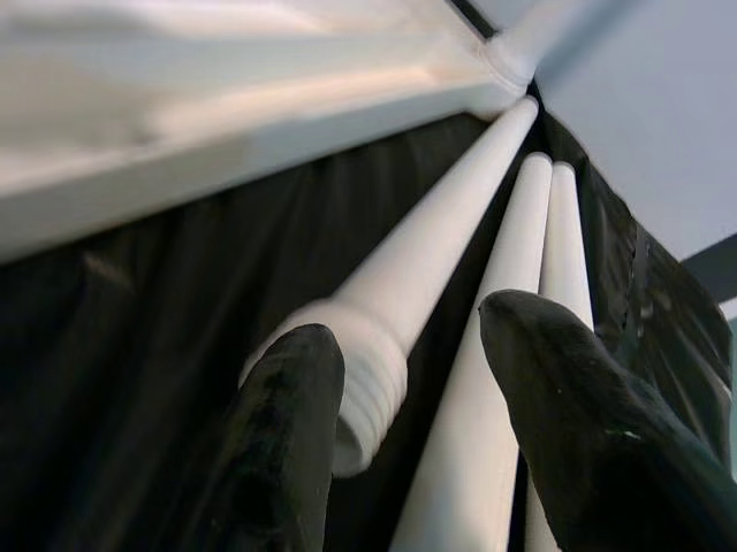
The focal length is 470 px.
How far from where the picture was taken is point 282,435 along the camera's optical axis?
0.062 meters

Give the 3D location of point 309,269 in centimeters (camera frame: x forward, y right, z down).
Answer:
(16.5, -2.2, 0.0)

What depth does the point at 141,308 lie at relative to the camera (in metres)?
0.125

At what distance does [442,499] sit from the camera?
0.114 meters

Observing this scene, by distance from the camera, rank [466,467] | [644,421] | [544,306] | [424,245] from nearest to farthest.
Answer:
1. [644,421]
2. [544,306]
3. [466,467]
4. [424,245]

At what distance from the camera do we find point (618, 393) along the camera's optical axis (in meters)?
0.060

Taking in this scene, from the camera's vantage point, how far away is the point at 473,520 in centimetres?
10.9

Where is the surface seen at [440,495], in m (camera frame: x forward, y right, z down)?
(0.114, 0.017, 0.056)

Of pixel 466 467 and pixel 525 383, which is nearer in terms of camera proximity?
pixel 525 383

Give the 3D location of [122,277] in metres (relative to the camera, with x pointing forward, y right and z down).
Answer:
(0.126, -0.068, 0.002)

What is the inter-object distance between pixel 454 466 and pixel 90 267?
0.109 metres

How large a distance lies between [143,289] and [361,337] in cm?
6.2

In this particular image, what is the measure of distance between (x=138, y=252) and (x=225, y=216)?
0.102 feet

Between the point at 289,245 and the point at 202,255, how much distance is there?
0.032 metres

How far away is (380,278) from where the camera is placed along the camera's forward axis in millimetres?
150

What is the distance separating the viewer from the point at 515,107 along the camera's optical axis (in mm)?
367

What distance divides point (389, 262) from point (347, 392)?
6.0 centimetres

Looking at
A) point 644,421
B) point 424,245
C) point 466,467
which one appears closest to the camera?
point 644,421

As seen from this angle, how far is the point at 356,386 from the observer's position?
0.366 ft

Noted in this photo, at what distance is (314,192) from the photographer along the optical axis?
189 mm

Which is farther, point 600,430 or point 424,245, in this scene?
point 424,245

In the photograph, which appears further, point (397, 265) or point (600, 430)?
point (397, 265)

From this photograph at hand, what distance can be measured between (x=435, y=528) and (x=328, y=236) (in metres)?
0.108
